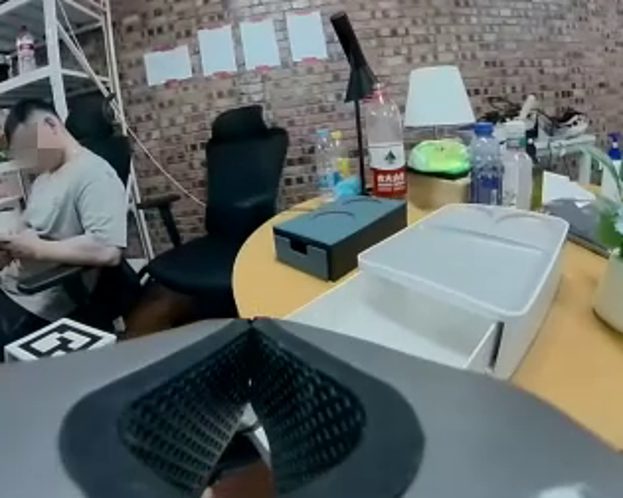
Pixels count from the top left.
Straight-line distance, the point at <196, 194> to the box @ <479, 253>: 173.1 cm.
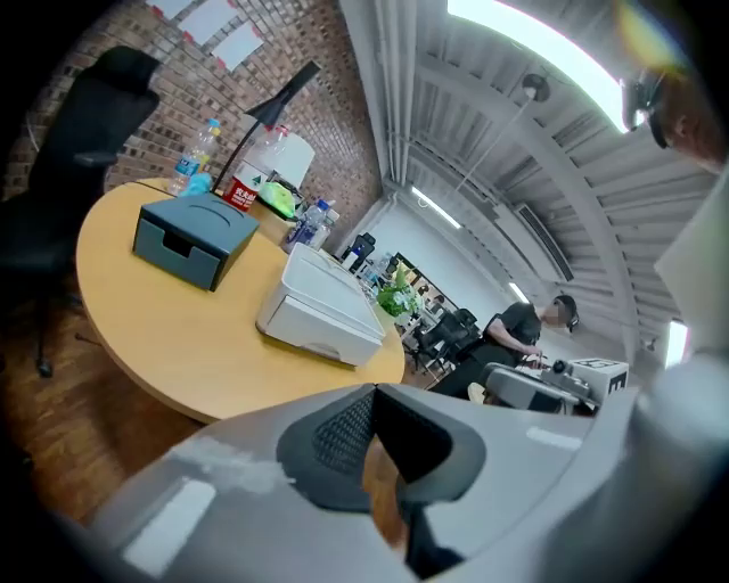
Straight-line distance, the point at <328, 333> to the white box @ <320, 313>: 3.3 cm.
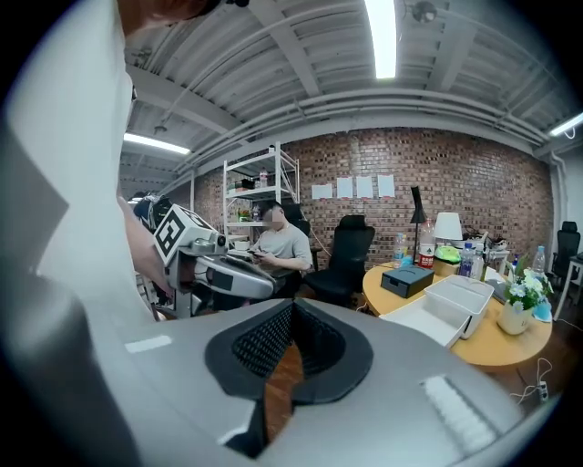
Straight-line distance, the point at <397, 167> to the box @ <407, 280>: 170.7 cm.
